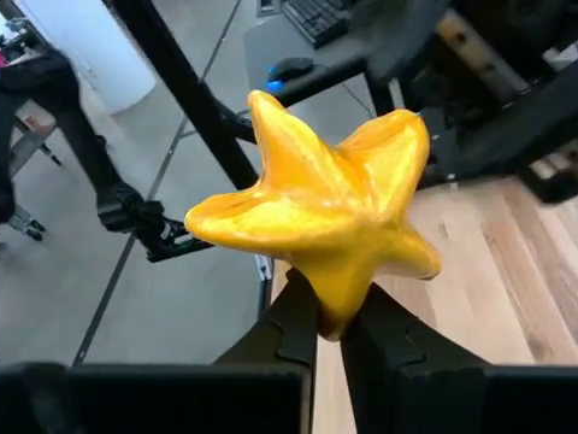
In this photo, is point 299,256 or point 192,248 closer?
point 299,256

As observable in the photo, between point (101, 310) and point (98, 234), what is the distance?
741mm

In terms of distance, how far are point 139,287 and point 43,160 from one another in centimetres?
302.1

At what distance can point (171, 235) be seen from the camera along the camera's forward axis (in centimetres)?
80.4

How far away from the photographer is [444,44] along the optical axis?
195 millimetres

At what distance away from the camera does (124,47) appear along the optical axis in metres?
3.807

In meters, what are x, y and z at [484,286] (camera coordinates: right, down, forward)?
(0.246, 0.087, 0.484)

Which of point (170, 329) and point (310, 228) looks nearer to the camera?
point (310, 228)

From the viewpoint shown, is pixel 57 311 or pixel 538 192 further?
pixel 57 311

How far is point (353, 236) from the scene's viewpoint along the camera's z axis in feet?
0.279

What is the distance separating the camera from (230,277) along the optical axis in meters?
1.872

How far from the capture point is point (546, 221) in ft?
1.671

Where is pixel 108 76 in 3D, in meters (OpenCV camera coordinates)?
(-1.765, -1.375, 3.819)

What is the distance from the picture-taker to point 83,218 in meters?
2.912

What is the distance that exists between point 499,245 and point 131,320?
1856 millimetres

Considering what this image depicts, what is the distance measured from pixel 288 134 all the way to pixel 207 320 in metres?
1.755

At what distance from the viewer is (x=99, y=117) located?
441.0cm
